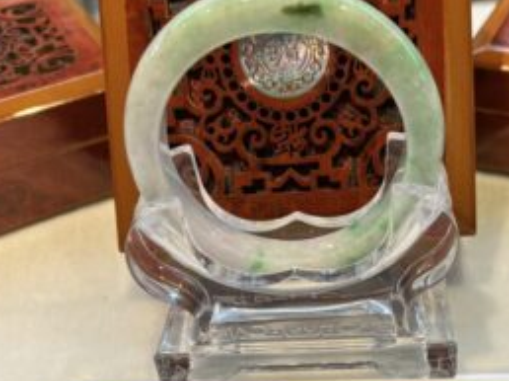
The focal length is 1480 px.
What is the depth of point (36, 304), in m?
0.383
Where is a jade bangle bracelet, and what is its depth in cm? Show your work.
Pixel: (332, 28)
Endpoints: (166, 28), (419, 233)
Apparent size = sqrt((419 - 166)^2 + (233 - 28)^2) = 326 px
Actual size ≈ 7.1 cm
Depth = focal length * actual size / apparent size = 1480 * 7.1 / 326 = 32.2 cm
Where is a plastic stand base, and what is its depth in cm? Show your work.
Pixel: (308, 340)
Endpoints: (158, 348), (450, 332)
Apparent size = sqrt((450 - 158)^2 + (348 - 332)^2) = 292 px
Actual size ≈ 6.7 cm
Depth = focal length * actual size / apparent size = 1480 * 6.7 / 292 = 34.0 cm
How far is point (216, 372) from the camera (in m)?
0.342
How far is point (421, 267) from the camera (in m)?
0.334
